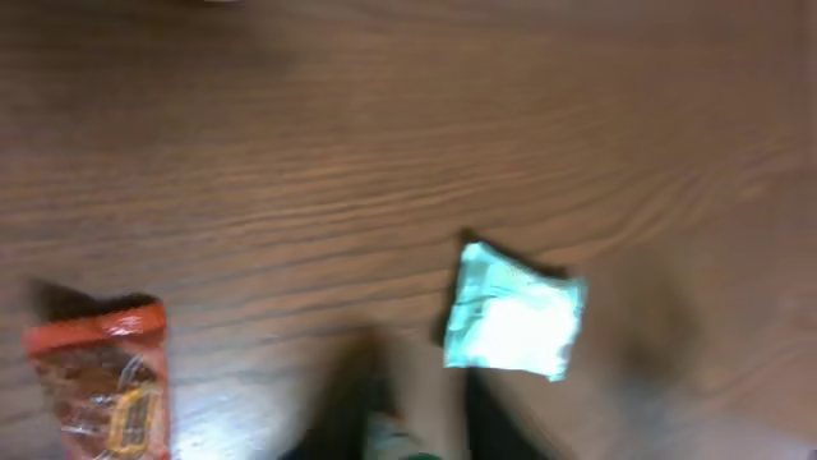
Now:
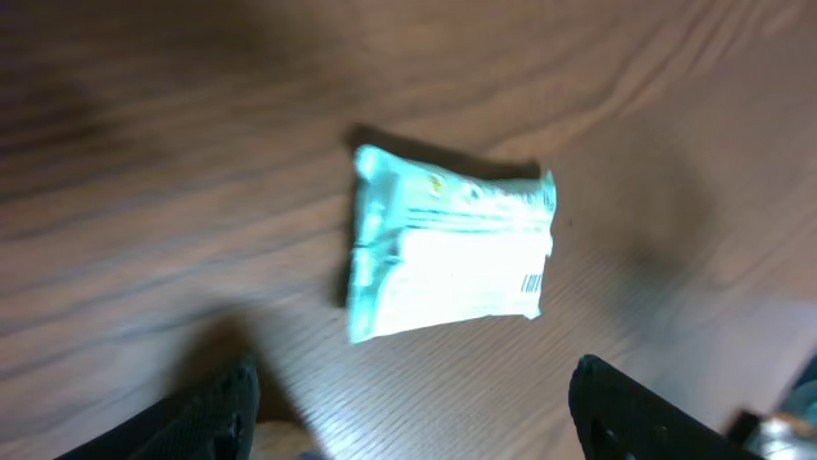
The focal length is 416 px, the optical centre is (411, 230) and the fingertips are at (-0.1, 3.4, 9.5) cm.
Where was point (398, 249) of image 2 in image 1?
[482, 310]
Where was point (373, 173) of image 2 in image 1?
[472, 259]
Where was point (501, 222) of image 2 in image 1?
[543, 305]
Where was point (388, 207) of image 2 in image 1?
[481, 282]
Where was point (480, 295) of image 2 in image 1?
[523, 353]
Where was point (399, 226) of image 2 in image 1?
[485, 295]
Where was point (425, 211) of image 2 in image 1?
[501, 288]
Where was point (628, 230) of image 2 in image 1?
[628, 330]
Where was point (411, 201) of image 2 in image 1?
[494, 280]
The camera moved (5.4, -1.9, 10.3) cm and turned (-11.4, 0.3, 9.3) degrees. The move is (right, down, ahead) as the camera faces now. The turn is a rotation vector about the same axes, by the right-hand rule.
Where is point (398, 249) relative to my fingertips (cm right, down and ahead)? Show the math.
In image 1: (482, 310)
Lens distortion: small
Corrected for the turn = (482, 310) rotated by (11.4, -0.3, -9.3) degrees = (484, 215)
Parallax in x = 484 - 398 = 86 px
Pixels from centre = 484 - 411 = 73 px
Depth = (focal length * move right - pixels from centre * move ahead) / parallax = (416 * 5.4 - 73 * 10.3) / 86 = (2246.4 - 751.9) / 86 = 1494.5 / 86 = 17.4 cm
Right of the camera = (x - centre x) * depth / focal length = (398 - 411) * 17.4 / 416 = -0.5 cm
Down from the camera = (y - centre y) * depth / focal length = (249 - 230) * 17.4 / 416 = 0.8 cm
From the fingertips = (right, down, depth) - fingertips = (-0.5, 0.8, 17.4) - (-0.1, 3.4, 9.5) = (-0.4, -2.6, 7.9) cm
If I closed now, would that point be between the fingertips? no
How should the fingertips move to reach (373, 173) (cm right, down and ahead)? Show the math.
In image 1: (472, 259)
Lens distortion: small
Corrected for the turn = (472, 259) rotated by (11.4, -0.3, -9.3) degrees = (467, 166)
Parallax in x = 467 - 373 = 94 px
Pixels from centre = 467 - 411 = 56 px
Depth = (focal length * move right - pixels from centre * move ahead) / parallax = (416 * 5.4 - 56 * 10.3) / 94 = (2246.4 - 576.8) / 94 = 1669.6 / 94 = 17.8 cm
Right of the camera = (x - centre x) * depth / focal length = (373 - 411) * 17.8 / 416 = -1.6 cm
Down from the camera = (y - centre y) * depth / focal length = (173 - 230) * 17.8 / 416 = -2.4 cm
From the fingertips = (right, down, depth) - fingertips = (-1.6, -2.4, 17.8) - (-0.1, 3.4, 9.5) = (-1.5, -5.8, 8.3) cm
If I closed now, would that point be between the fingertips? no
